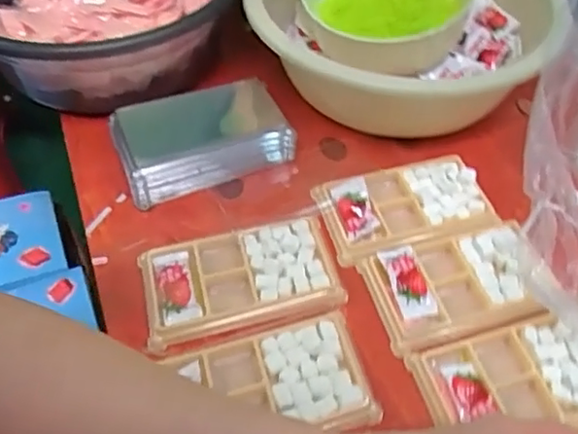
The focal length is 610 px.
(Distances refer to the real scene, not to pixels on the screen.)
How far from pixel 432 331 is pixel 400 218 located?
103 mm

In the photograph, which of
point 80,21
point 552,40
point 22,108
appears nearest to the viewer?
point 552,40

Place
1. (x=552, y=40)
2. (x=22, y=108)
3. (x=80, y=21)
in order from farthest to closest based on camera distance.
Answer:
(x=22, y=108) > (x=80, y=21) > (x=552, y=40)

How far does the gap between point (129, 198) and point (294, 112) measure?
0.168 m

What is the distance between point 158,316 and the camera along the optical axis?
1.398 ft

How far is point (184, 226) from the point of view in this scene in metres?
0.486

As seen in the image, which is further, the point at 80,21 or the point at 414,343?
the point at 80,21

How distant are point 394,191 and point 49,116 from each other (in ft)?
4.209

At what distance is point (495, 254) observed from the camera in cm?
44.7

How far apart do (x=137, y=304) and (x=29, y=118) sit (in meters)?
1.262

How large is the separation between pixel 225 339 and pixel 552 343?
221 mm

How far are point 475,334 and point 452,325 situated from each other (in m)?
0.017

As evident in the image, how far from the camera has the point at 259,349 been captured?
1.340ft

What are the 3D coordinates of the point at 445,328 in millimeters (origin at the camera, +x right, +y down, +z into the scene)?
(108, 76, 415)

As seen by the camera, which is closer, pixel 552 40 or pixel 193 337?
pixel 193 337

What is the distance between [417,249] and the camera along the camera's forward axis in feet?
1.513

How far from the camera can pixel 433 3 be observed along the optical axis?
56.2 centimetres

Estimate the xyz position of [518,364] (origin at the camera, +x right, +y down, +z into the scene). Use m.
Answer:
(0.152, 0.097, 0.397)

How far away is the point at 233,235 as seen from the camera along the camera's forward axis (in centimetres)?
46.2

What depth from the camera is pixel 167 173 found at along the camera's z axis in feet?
1.651

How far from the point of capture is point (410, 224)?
0.476 m

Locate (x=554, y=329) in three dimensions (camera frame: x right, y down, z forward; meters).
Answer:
(0.184, 0.078, 0.412)

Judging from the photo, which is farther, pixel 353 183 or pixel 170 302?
pixel 353 183
